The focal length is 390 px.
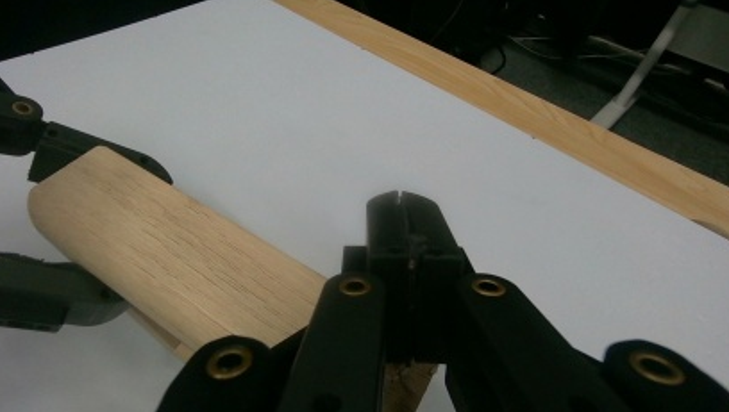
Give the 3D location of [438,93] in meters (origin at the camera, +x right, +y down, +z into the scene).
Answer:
(0.070, -0.107, 0.370)

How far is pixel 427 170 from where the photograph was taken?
301 mm

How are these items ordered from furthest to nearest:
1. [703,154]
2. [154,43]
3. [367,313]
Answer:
[703,154] → [154,43] → [367,313]

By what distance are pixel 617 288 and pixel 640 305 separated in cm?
1.5

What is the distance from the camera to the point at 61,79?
34.4cm

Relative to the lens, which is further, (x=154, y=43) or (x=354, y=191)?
(x=154, y=43)

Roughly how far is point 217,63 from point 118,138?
0.127m

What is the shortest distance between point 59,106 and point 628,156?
1.650 ft

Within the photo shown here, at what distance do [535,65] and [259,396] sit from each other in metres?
1.867

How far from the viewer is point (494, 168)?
30.8cm

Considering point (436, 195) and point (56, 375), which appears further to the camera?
point (436, 195)

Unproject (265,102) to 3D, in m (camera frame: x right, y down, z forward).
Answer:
(-0.088, -0.092, 0.344)

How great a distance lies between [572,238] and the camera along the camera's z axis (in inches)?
10.52

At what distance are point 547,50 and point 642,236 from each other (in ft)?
5.400

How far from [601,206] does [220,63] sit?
1.177 feet

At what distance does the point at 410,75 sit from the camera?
0.386m

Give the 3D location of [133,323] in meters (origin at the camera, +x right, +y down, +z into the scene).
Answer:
(-0.125, 0.064, 0.207)

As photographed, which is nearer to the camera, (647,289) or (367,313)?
(367,313)

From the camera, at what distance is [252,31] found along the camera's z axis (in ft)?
1.396

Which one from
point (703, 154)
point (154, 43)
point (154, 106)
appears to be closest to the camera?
point (154, 106)

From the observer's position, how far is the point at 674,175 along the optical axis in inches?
13.73

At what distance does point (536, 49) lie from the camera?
1.682 metres

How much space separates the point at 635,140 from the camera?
1378 millimetres
